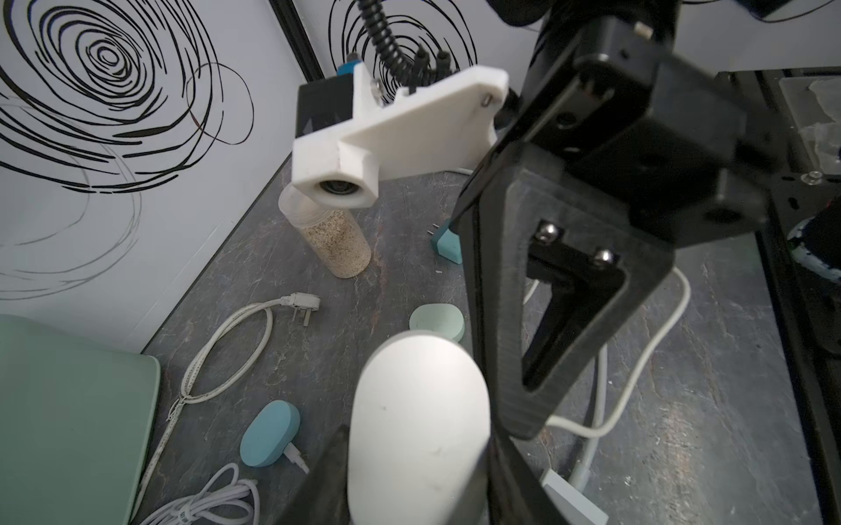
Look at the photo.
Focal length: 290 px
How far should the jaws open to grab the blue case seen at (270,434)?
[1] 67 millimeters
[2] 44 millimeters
2
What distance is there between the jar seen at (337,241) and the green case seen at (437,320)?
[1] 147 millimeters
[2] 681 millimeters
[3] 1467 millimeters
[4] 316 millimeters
1
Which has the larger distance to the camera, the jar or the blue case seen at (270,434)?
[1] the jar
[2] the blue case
1
